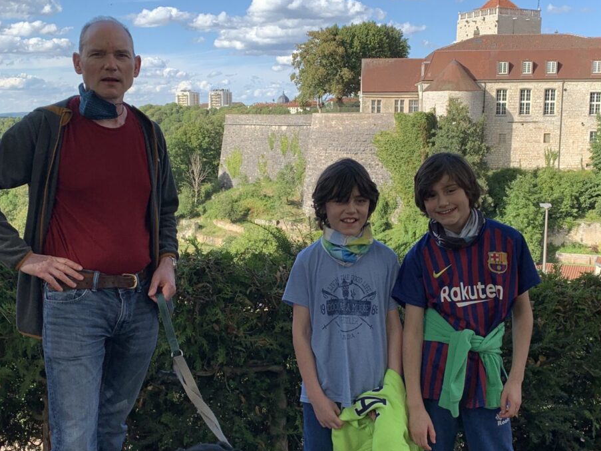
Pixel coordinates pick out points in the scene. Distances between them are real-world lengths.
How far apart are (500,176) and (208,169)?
3277 cm

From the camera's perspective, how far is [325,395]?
9.50 ft

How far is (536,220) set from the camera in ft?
153

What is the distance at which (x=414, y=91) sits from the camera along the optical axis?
55.4 meters

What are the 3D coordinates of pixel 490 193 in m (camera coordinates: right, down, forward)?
(13.70, -2.29, 49.23)

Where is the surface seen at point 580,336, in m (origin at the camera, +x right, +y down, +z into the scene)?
(1.57, 0.62, 3.81)

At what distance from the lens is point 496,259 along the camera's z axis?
300cm

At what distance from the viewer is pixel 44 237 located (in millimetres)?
2787

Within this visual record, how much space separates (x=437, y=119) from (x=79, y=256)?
164 feet

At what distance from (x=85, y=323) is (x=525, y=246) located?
192 cm

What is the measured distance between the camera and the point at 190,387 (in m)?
2.88

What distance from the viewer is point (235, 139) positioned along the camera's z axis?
61942mm

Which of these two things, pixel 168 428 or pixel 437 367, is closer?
pixel 437 367

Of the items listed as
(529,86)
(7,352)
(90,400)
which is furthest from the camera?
(529,86)

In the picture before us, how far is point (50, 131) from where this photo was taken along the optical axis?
2.77m

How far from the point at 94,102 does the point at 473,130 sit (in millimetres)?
48527

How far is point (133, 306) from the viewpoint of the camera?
9.58ft

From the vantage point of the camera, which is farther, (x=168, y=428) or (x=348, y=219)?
(x=168, y=428)

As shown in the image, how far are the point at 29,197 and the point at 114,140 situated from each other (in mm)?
437

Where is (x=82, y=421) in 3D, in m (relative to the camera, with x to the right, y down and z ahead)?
(-0.88, 0.79, 2.72)

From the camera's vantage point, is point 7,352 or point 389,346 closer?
point 389,346

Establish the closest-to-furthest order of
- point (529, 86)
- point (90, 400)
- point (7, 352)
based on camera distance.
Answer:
point (90, 400), point (7, 352), point (529, 86)

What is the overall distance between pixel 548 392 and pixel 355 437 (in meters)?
1.50
